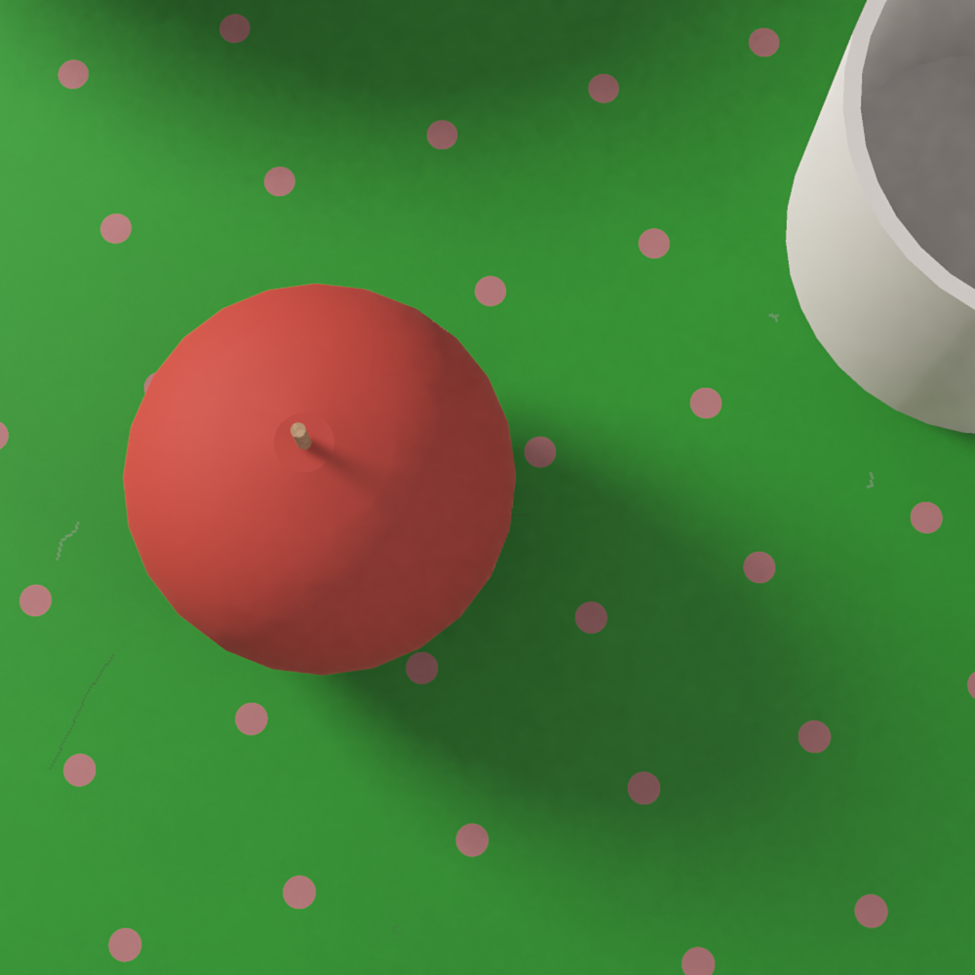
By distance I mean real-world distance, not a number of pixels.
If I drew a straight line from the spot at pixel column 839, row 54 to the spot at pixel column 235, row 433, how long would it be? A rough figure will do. Approximately 16 cm.
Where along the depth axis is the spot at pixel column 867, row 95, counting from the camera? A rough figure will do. Approximately 43 cm.
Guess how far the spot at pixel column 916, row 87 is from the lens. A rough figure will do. Approximately 43 cm.
